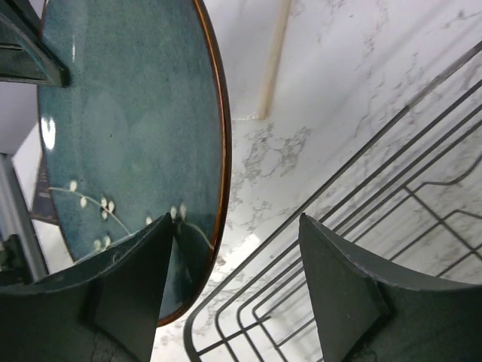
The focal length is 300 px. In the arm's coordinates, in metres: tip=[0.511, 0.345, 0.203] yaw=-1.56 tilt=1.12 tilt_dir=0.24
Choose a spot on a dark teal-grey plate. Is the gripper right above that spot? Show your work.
Dark teal-grey plate: pixel (136, 133)
Going straight down, the gripper lands at: (235, 222)
Offset right in the picture ≈ -0.055 m
Offset up in the picture ≈ 0.053 m
Picture right, in the arm's axes = (cos(yaw), sin(yaw)) = (cos(-1.56), sin(-1.56)) = (0.011, -1.000)
Picture up, in the arm's axes = (-sin(yaw), cos(yaw)) = (1.000, 0.011)
Move = offset right * picture right + offset up * picture up = -0.055 * (0.011, -1.000) + 0.053 * (1.000, 0.011) = (0.052, 0.056) m
Goal = tip + move = (0.511, 0.345) + (0.052, 0.056) = (0.563, 0.401) m
Length of the move = sqrt(0.052^2 + 0.056^2) = 0.076 m
Lined up (within 0.02 m)? 0.076 >= 0.02, so no
